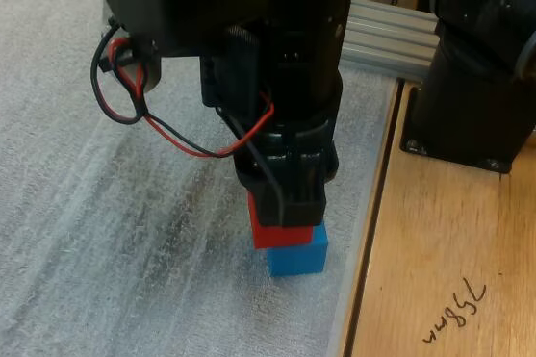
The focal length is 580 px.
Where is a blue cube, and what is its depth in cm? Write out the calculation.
Location: (306, 259)
Edges: (266, 254), (326, 247)
Size in the image = sqrt((326 - 266)^2 + (254 - 247)^2) = 60 px
Actual size ≈ 4.4 cm
Depth = focal length * actual size / size in the image = 580 * 4.4 / 60 = 42.5 cm
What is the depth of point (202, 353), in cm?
41.6
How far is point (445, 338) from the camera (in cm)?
42.6
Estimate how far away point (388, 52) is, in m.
0.549
